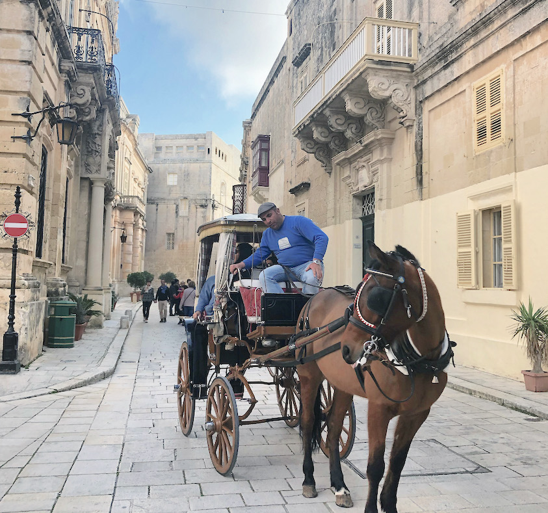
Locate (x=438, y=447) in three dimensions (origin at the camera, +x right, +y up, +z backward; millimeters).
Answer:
(1639, -1904, -5160)

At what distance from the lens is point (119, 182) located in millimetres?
37781

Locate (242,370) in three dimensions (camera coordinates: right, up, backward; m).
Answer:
(-0.29, -1.07, -4.86)

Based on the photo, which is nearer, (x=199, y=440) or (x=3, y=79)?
(x=199, y=440)

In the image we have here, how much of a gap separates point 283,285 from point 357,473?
1.81 meters

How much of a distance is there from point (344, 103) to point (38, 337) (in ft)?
29.7

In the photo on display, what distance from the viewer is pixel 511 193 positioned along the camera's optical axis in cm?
875

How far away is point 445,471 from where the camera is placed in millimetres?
4453

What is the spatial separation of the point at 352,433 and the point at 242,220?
2.76 m

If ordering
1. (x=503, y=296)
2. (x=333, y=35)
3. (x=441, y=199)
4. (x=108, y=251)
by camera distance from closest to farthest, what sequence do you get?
(x=503, y=296)
(x=441, y=199)
(x=333, y=35)
(x=108, y=251)

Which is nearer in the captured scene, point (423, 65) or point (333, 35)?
point (423, 65)

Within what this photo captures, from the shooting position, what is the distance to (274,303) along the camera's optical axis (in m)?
4.64

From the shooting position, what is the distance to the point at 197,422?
6.16 meters

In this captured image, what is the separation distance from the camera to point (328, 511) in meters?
3.64

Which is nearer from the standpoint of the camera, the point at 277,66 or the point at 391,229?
the point at 391,229

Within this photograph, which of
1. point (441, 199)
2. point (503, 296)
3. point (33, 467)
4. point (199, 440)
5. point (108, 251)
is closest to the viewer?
point (33, 467)

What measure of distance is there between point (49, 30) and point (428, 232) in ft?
30.3

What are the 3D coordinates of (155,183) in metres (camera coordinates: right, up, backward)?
(-12.69, 7.84, -55.25)

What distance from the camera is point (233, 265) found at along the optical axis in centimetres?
528

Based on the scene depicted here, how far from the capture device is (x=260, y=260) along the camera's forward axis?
17.6ft

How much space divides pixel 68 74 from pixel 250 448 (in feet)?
39.1

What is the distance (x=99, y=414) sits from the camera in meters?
6.55

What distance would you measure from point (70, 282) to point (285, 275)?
14038 mm
